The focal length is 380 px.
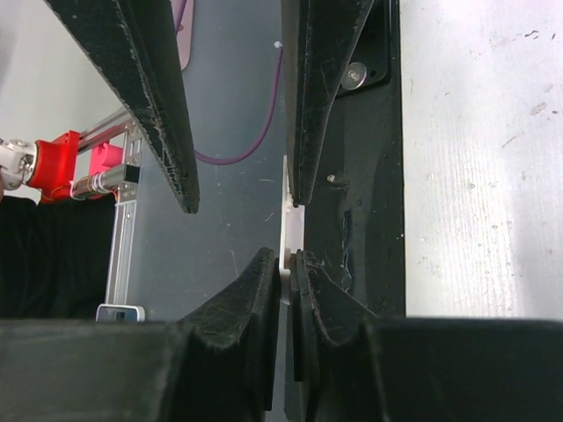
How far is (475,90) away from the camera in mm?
310

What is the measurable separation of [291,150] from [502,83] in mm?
262

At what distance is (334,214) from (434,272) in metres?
0.12

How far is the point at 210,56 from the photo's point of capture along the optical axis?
0.60 metres

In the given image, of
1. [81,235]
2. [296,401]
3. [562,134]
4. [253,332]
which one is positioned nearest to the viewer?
[253,332]

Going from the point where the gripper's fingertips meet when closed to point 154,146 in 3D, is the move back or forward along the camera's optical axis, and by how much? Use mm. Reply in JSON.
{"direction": "back", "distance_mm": 41}

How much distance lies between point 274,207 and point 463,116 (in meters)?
0.22

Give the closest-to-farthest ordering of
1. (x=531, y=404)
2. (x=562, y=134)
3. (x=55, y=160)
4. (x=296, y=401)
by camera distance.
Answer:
(x=531, y=404) < (x=562, y=134) < (x=296, y=401) < (x=55, y=160)

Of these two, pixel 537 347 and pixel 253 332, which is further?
pixel 253 332

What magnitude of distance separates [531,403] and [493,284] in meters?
0.29

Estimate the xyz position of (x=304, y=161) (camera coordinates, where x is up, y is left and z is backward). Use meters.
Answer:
(0.015, -0.007, -0.117)

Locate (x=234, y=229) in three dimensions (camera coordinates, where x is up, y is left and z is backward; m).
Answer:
(-0.024, 0.060, -0.493)

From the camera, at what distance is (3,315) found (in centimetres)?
90.0

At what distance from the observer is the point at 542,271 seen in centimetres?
25.8

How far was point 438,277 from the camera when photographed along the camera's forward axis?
307mm

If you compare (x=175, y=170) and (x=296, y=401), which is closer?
(x=175, y=170)

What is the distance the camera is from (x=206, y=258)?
52.4 centimetres

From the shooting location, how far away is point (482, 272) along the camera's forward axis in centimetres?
28.5

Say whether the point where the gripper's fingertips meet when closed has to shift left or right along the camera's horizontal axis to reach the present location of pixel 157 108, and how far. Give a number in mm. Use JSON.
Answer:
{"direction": "left", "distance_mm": 33}

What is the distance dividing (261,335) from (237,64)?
0.52 m

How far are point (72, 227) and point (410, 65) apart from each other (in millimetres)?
908

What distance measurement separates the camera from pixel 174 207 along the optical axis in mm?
604

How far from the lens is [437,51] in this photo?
33.9cm

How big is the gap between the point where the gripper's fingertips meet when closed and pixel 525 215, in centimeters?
21.5

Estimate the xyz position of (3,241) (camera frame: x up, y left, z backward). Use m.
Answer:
(-0.072, 0.666, -0.923)

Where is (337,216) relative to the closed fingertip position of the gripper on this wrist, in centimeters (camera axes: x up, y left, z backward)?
(1.2, -5.5, -23.5)

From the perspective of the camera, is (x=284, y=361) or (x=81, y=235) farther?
(x=81, y=235)
